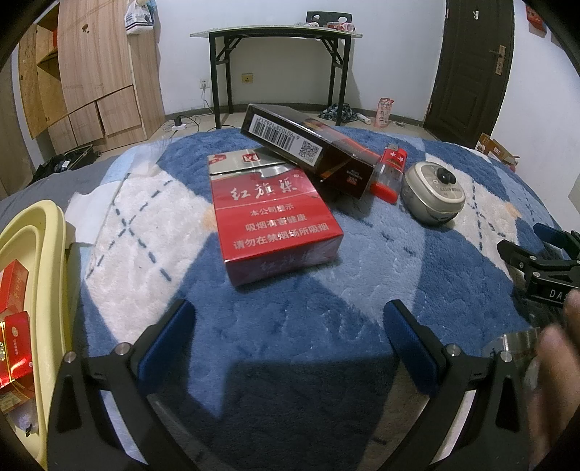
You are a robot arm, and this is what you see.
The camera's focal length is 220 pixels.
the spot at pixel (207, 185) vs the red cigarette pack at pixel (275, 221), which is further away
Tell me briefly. That would be the spot at pixel (207, 185).
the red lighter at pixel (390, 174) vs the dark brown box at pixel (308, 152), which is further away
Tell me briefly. That would be the red lighter.
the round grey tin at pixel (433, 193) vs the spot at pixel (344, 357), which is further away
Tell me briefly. That would be the round grey tin at pixel (433, 193).
